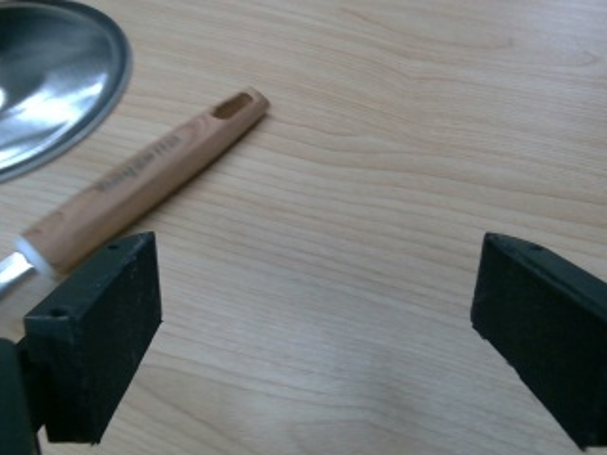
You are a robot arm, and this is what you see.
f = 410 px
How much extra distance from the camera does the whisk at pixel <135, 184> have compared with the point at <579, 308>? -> 8.7 cm
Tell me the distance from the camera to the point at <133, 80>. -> 21.2 cm
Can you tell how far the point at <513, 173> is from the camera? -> 18.5 cm
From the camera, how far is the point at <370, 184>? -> 18.1 cm
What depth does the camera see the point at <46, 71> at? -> 20.3 cm
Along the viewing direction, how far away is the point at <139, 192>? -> 15.7 cm
